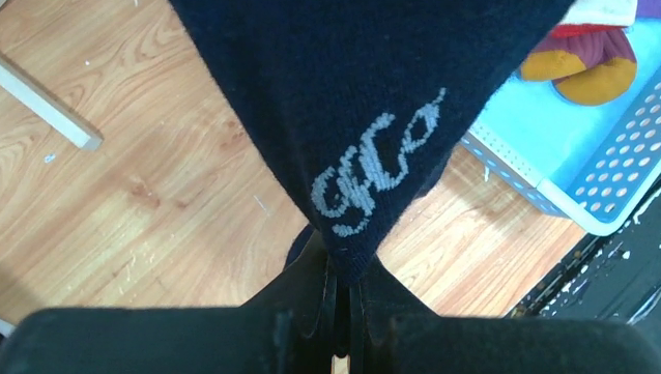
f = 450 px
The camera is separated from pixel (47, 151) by 37 cm.
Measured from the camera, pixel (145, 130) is 37 cm away.
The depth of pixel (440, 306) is 38 cm.
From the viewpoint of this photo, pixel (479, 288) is 39 cm away.
